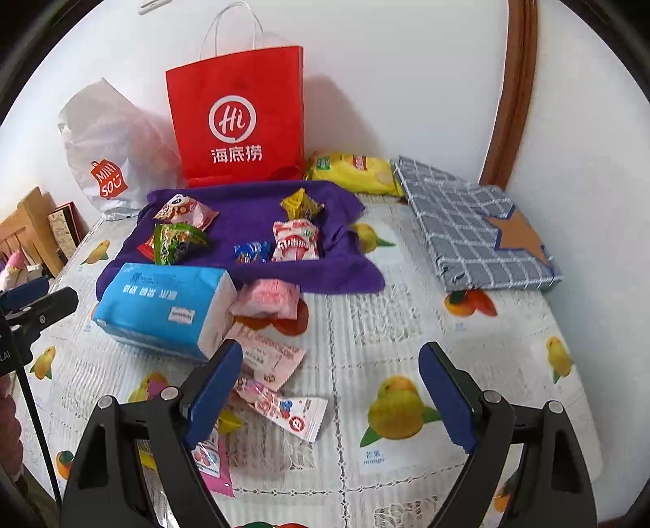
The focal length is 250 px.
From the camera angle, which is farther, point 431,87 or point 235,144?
point 431,87

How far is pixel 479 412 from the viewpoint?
0.196 feet

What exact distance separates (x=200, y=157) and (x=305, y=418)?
43.4 cm

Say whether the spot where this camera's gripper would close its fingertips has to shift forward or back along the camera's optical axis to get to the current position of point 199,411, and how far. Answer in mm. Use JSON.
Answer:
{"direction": "back", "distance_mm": 66}

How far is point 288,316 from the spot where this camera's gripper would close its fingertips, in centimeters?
12.6

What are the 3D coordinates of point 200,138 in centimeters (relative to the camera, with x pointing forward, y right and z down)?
(33.9, -22.4, -23.7)

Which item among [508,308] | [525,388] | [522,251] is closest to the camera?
[525,388]

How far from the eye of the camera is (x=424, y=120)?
446 millimetres

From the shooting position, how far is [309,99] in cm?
41.2

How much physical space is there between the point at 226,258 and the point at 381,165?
34.7 centimetres

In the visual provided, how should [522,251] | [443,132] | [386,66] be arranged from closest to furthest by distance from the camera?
[522,251]
[386,66]
[443,132]

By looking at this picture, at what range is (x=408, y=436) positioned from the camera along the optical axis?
178mm

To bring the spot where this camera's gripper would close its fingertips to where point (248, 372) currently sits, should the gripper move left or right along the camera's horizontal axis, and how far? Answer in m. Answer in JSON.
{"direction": "left", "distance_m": 0.074}

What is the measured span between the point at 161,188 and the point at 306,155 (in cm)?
30.9

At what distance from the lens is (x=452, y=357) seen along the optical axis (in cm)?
23.3

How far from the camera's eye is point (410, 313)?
0.887 ft

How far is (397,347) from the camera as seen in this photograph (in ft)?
0.79

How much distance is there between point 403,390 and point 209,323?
18.7 cm

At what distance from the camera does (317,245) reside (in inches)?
12.45

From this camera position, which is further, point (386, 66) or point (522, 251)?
point (386, 66)

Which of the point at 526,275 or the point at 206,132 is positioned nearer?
the point at 526,275

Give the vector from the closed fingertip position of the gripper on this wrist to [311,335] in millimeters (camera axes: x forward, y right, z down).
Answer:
(122, -20, 24)

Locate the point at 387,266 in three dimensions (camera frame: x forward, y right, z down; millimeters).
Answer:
(322, 75, -13)

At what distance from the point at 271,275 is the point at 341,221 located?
11.8cm

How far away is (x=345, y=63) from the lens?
0.36 meters

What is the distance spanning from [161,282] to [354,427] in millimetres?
229

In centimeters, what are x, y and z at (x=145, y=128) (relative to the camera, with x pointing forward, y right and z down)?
(31.2, -35.2, -28.1)
